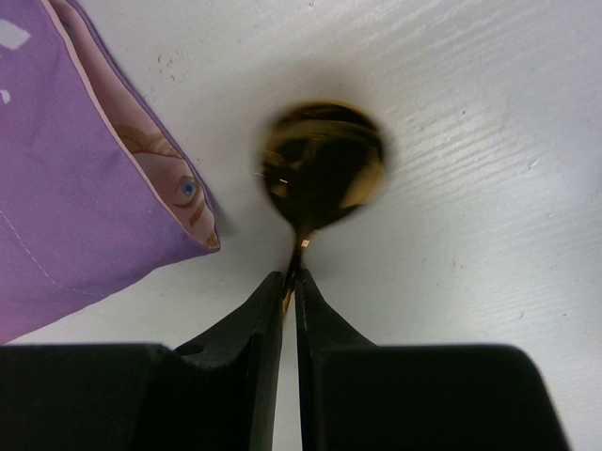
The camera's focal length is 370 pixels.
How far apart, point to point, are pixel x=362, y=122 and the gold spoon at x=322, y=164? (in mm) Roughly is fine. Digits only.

18

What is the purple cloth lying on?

The purple cloth is lying on a white surface.

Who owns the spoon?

I can't tell from the photo who owns the spoon.

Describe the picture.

A black gripper is at a shiny gold spoon above a white surface, with a folded purple cloth to the left.

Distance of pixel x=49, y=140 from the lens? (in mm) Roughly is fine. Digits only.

103

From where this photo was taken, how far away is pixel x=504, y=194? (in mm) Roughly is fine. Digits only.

123

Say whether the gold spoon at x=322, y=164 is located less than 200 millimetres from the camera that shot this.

yes

